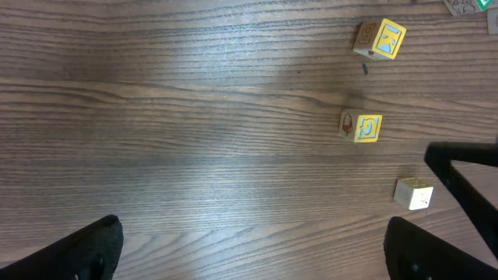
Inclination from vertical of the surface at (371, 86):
90°
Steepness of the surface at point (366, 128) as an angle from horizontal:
6°
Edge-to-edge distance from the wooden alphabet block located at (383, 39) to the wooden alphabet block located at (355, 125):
5.3 centimeters
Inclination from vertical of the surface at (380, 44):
89°
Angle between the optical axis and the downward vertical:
23°
